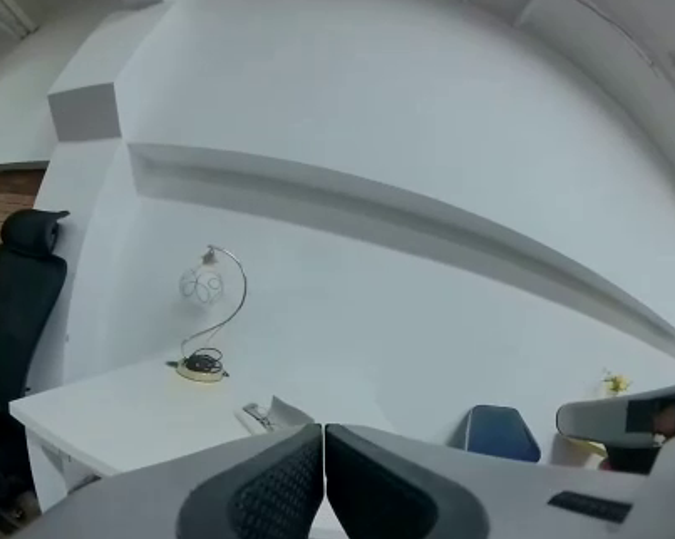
If I'm looking through this camera, how far away is the point at (267, 86)?
[A] 0.388 meters
[B] 1.635 meters
[C] 0.797 meters
C
Is the point at (359, 447) located more distant from the camera compared to the point at (282, 71)?
[A] No
[B] Yes
A
what is distance of the point at (287, 99) to the camera
[A] 0.468 meters
[B] 0.794 meters
B
The point at (449, 359) is how far from the camera?
[A] 0.440 meters
[B] 0.224 meters
[C] 0.866 meters
[D] 0.114 meters
C
depth of the point at (364, 253)
[A] 0.891 meters
[B] 1.379 meters
A
In the actual world, the point at (267, 86) is how far from the point at (287, 99)?
[A] 0.103 meters
[B] 0.049 meters
A
